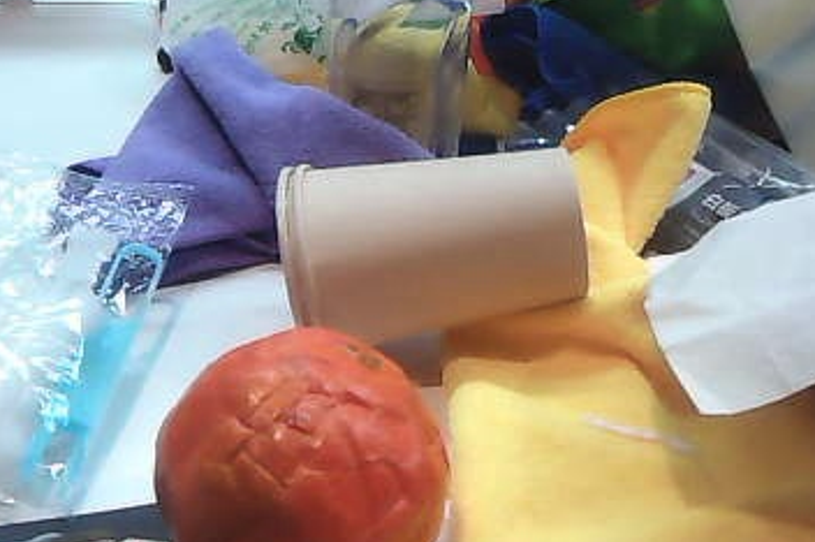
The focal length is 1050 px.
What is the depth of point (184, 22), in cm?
58.9
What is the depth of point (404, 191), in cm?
35.6
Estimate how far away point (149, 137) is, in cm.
46.3
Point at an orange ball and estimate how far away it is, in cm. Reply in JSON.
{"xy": [302, 462], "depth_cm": 24.6}
